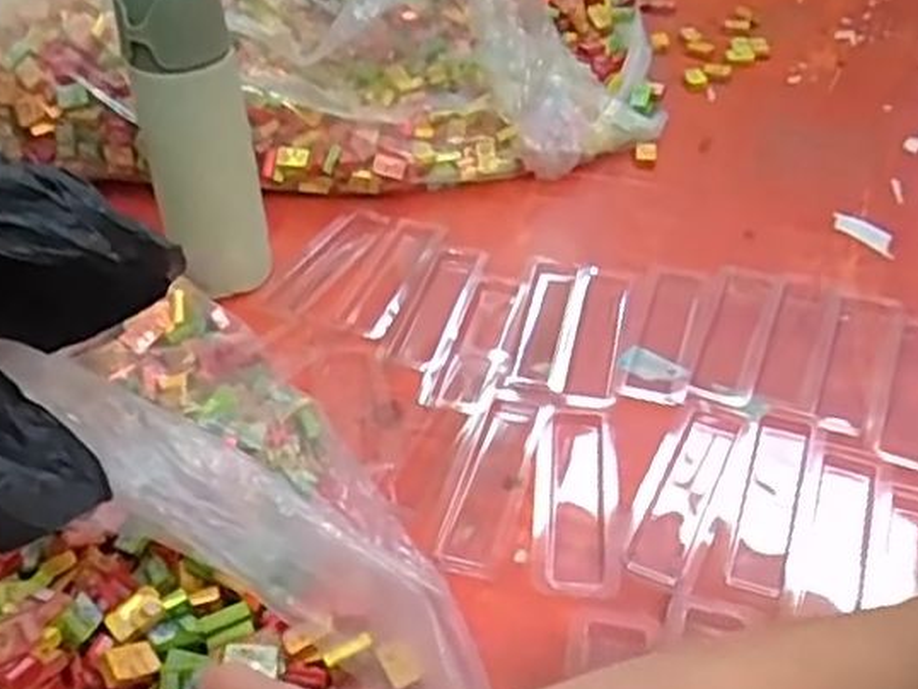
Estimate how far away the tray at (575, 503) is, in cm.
55.0
